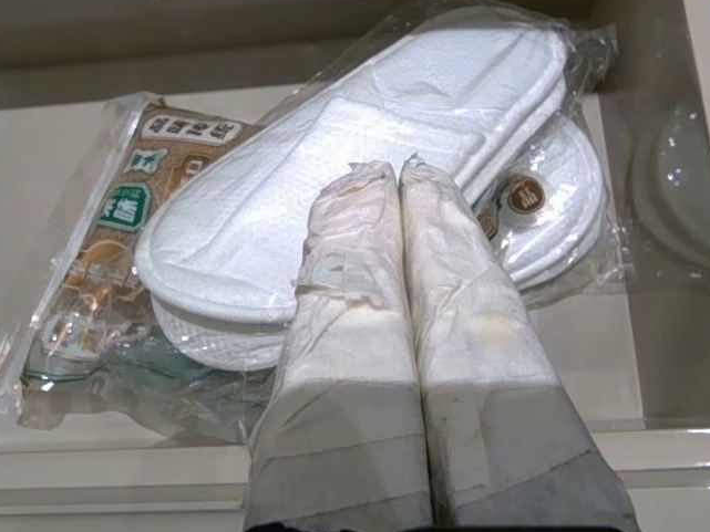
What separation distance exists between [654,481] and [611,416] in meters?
0.181

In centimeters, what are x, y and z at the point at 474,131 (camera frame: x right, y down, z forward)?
(5.8, -6.6, 34.7)

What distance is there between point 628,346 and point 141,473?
0.957 feet

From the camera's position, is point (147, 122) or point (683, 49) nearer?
point (683, 49)

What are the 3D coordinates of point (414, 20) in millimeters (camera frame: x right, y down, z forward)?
(34, -141, 405)

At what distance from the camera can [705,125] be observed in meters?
0.304

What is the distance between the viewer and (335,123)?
346 mm

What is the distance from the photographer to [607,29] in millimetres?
400

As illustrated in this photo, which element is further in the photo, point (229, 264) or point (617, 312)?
point (617, 312)

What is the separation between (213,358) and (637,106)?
25.9 cm

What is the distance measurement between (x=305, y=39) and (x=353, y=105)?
0.147 meters

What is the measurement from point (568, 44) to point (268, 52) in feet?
0.659

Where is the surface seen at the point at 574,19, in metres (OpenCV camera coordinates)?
(0.140, -0.158, 0.453)

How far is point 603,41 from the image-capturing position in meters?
0.396

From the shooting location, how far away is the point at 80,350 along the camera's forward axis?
0.401 metres

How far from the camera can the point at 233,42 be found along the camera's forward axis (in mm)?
472

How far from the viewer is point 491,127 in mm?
350

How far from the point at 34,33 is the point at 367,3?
219mm

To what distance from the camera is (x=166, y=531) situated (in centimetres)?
25.3

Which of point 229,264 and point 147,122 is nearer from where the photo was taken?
point 229,264

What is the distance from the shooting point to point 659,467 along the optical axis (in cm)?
28.9
